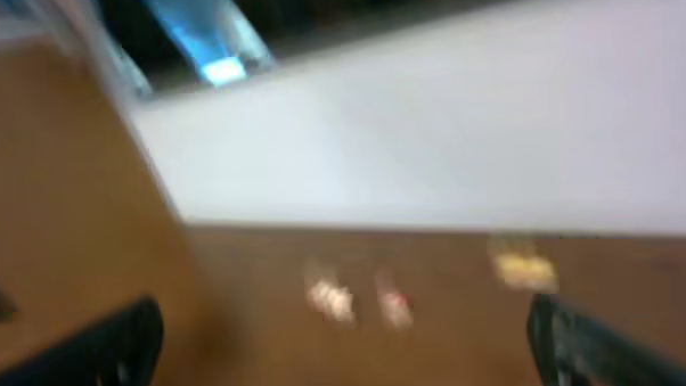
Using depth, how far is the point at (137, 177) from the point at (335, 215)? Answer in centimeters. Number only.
47.1
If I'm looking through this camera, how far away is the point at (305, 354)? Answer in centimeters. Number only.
52.6
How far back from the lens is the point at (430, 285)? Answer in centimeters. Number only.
57.3
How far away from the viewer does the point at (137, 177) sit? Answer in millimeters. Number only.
847
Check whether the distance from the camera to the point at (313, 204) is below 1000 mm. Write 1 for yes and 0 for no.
1
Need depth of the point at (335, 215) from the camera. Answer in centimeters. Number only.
81.3
